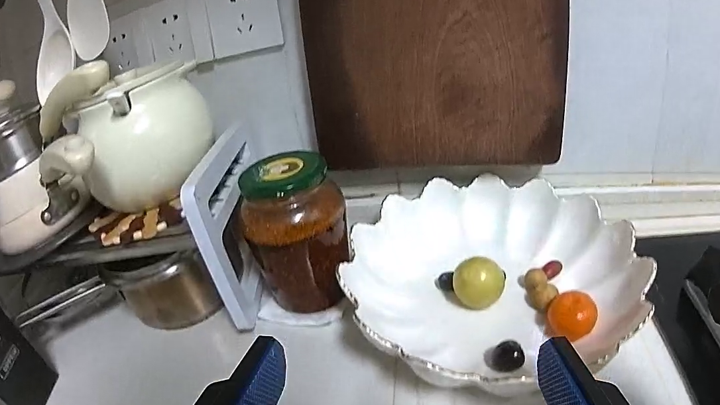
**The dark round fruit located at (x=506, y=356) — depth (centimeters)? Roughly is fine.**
about 31cm

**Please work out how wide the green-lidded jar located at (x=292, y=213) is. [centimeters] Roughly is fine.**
about 10cm

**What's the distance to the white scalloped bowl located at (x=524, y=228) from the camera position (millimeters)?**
about 460mm

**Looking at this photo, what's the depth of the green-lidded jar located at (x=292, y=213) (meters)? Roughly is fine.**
about 0.34m

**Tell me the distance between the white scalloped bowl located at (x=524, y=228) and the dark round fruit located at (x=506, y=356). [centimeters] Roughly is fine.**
about 19cm

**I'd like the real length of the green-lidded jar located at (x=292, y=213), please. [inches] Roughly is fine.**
about 6in

